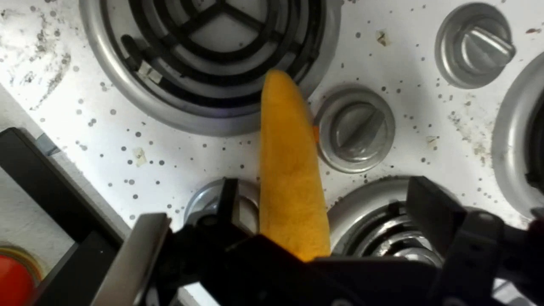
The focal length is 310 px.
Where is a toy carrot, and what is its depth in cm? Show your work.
Location: (291, 170)
Opposite edges: (259, 167), (318, 164)
Size in the image = sqrt((318 - 259)**2 + (167 - 164)**2) = 59 px
Actual size ~ 3.1 cm
Distance = focal length * actual size / size in the image = 310 * 3.1 / 59 = 16.3 cm
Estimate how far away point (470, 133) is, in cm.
22.1
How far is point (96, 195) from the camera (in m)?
0.176
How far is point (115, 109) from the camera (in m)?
0.168
